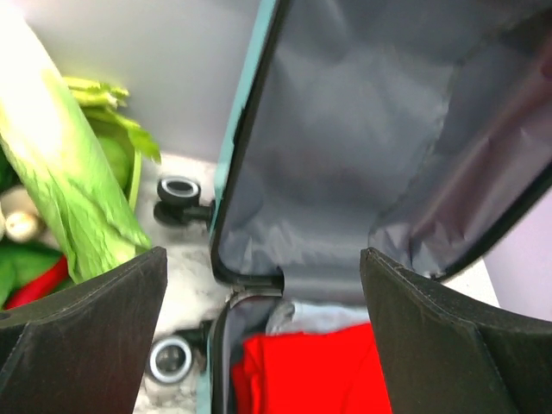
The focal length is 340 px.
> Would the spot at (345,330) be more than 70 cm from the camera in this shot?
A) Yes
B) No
B)
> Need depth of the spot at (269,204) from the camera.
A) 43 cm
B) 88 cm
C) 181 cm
A)
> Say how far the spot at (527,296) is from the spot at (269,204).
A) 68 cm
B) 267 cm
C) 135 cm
A)
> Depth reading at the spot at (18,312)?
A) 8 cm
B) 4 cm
A)
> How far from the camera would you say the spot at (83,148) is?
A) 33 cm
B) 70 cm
A)
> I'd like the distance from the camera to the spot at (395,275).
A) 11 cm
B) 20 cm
A)
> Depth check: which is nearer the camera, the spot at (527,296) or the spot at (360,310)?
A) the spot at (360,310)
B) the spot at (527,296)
A)
